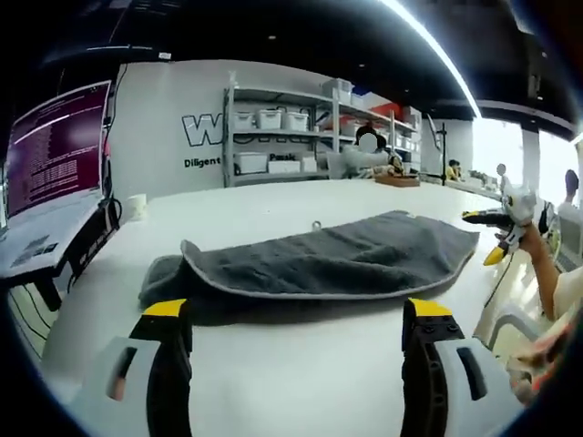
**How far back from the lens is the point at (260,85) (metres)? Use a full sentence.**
The depth of the point at (260,85) is 2.40 metres.

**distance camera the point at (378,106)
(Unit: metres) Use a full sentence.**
The camera sees the point at (378,106) at a depth of 3.76 metres.

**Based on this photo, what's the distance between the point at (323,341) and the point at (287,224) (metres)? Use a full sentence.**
The point at (323,341) and the point at (287,224) sit about 0.34 metres from each other.

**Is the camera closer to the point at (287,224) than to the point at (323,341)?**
no

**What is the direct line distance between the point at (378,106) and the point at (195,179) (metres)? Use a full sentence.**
The point at (378,106) and the point at (195,179) sit about 4.24 metres from each other.

